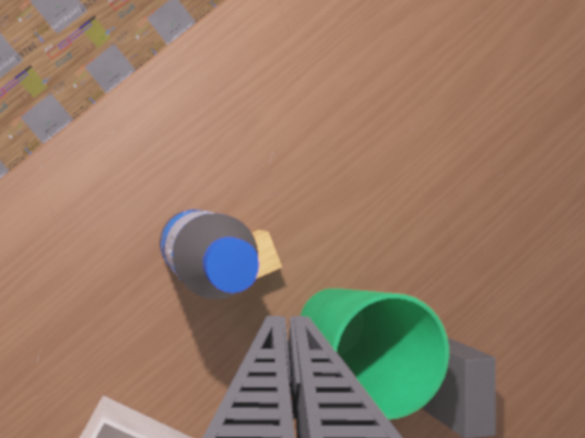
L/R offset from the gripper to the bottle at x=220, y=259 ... 1.8cm left
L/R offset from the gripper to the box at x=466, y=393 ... 17.4cm right
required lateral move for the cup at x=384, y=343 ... right
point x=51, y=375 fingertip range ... 38.3cm
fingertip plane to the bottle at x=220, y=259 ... 15.6cm
